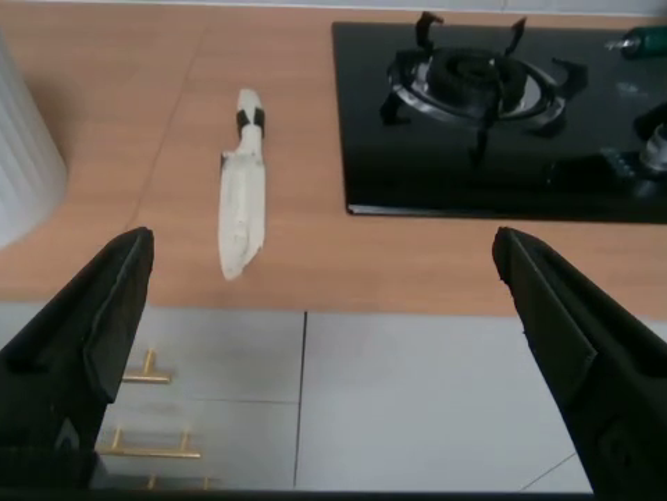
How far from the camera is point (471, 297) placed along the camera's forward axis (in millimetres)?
366

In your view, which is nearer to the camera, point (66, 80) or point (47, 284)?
point (47, 284)

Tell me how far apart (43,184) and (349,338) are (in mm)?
296

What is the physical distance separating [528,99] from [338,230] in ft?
0.988

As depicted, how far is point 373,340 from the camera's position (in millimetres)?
389

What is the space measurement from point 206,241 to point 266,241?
50 millimetres

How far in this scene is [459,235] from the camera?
402 mm

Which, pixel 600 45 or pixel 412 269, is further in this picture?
pixel 600 45

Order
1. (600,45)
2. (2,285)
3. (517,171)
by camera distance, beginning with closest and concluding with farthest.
(2,285), (517,171), (600,45)

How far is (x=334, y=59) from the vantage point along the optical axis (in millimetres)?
563

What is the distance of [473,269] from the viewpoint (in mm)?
382

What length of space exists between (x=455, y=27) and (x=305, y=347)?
50.1cm

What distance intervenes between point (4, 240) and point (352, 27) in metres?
0.486

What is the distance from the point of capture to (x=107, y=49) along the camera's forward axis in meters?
0.544

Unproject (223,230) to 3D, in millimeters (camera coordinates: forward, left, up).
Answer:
(373, 93, 17)

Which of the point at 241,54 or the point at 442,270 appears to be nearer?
the point at 442,270

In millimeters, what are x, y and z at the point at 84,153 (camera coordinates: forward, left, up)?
(422, 243, 94)

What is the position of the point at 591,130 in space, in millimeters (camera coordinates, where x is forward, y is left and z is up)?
(508, -274, 129)

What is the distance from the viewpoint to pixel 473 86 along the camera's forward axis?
527mm

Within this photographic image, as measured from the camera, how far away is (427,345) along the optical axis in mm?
396

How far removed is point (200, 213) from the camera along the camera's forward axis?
0.388m

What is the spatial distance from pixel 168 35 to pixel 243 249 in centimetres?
37.6

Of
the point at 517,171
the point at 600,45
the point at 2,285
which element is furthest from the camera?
the point at 600,45
